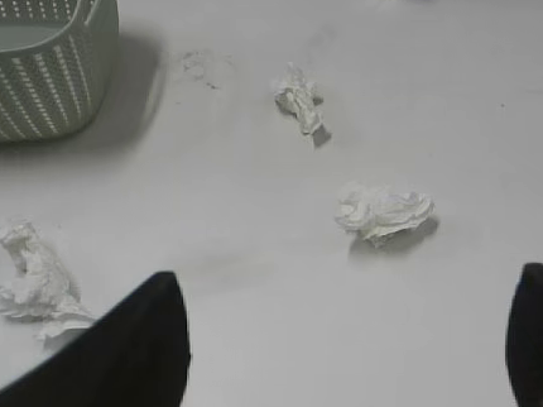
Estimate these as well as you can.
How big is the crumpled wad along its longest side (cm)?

5.2 cm

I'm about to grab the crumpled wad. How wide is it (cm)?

3.7 cm

